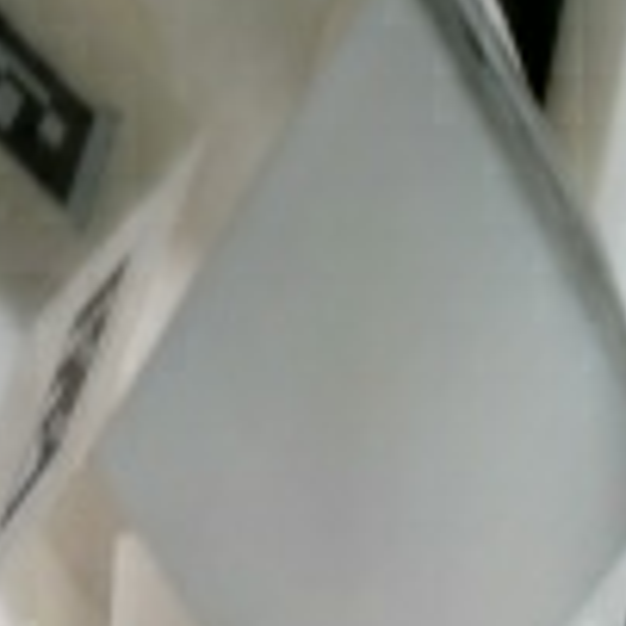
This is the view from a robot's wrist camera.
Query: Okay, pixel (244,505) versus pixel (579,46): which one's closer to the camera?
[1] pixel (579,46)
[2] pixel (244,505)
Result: 2
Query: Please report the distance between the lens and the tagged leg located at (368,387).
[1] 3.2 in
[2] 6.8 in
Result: 1
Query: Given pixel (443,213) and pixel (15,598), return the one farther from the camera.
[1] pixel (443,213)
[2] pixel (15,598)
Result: 2
